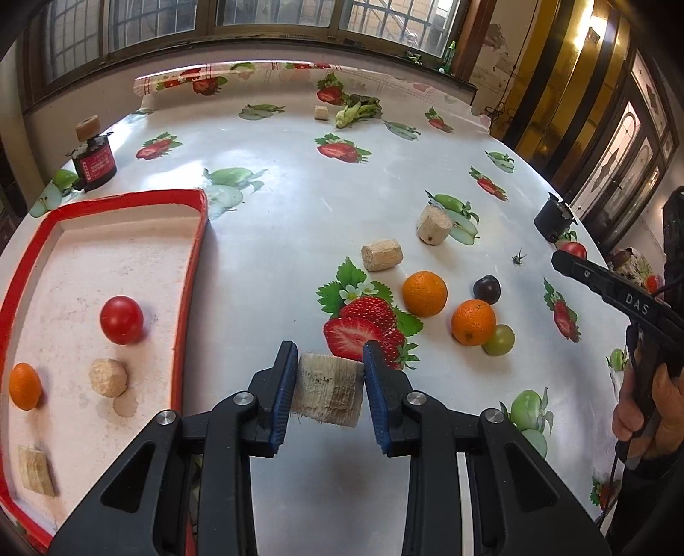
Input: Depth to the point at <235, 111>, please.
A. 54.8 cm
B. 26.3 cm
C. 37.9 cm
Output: C.
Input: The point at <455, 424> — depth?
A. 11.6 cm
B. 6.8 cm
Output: B.
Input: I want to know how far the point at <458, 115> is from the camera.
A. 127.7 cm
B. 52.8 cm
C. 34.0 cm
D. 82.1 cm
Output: B.
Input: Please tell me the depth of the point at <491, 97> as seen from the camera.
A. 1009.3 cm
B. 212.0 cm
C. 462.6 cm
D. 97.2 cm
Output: D.
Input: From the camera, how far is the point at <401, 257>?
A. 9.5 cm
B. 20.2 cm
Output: B.
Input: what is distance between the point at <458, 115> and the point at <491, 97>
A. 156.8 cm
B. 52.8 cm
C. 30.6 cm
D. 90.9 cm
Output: D.
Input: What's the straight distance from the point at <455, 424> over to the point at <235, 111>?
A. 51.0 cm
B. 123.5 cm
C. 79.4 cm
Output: A.
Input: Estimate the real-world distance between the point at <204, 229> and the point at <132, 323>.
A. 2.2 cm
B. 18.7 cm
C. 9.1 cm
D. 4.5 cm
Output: C.
